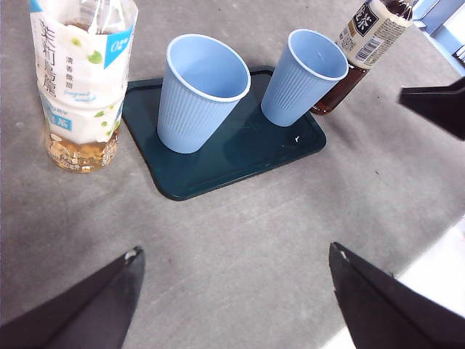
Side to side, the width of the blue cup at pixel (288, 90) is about 71 mm.
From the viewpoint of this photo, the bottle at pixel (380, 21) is 397 mm away.
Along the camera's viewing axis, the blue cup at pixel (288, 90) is 416 mm out.
